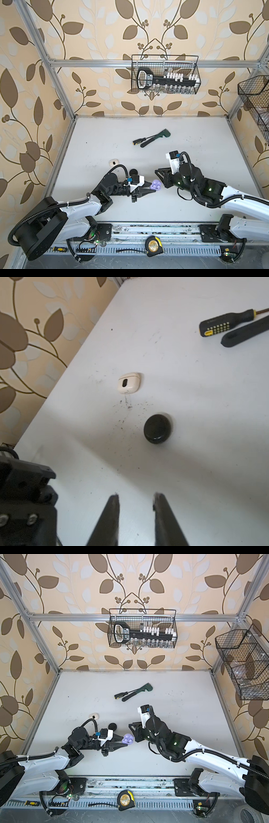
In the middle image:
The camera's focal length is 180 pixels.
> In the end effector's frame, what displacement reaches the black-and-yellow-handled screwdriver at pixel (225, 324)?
Right: 16.7 centimetres, up: 6.0 centimetres and forward: 28.9 centimetres.
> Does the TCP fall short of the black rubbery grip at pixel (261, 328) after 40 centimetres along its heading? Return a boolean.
False
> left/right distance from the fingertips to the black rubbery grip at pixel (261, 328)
Right: 21.1 centimetres.
